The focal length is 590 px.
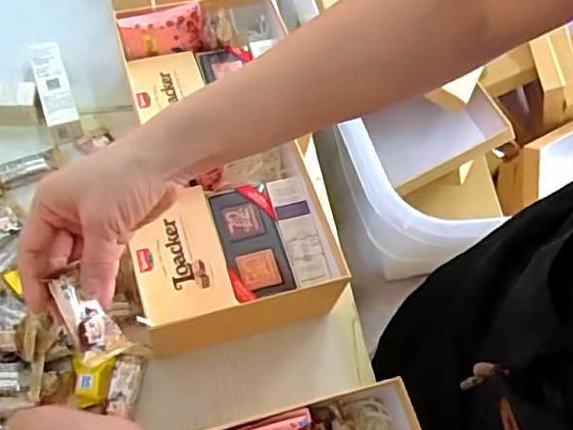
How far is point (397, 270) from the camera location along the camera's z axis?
0.796 m

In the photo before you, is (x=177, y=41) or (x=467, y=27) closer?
(x=467, y=27)

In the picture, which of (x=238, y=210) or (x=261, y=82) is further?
(x=238, y=210)

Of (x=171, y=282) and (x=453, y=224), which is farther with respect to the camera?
(x=453, y=224)

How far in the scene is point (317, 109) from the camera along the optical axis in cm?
36.2

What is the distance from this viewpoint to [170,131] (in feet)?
1.153

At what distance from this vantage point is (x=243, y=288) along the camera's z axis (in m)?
0.487

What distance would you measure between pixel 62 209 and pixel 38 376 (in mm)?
177

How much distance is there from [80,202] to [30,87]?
1.012ft

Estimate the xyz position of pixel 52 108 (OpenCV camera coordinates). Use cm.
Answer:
(-23.6, -10.8, 57.9)

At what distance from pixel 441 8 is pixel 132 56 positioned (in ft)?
1.202

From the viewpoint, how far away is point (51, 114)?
577 mm

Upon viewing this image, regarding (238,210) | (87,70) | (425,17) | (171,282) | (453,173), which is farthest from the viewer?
(453,173)

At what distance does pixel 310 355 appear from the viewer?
1.756 ft

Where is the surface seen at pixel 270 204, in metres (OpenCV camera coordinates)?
(-0.015, -0.010, 0.533)

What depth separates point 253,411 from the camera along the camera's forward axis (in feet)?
1.675

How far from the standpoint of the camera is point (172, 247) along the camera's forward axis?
488 mm

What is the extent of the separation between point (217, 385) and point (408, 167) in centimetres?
36.1

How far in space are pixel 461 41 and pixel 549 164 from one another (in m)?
0.660

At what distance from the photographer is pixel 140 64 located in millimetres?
593

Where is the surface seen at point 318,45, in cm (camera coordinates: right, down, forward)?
(1.9, -10.0, 34.8)

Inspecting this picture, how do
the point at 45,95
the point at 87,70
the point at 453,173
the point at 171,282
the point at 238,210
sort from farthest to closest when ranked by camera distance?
the point at 453,173, the point at 87,70, the point at 45,95, the point at 238,210, the point at 171,282

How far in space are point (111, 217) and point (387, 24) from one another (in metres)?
0.198
